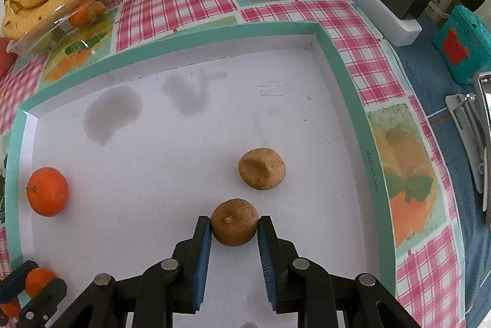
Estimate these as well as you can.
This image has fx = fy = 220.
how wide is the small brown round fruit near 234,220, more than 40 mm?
No.
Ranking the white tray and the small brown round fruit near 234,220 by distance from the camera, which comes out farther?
white tray
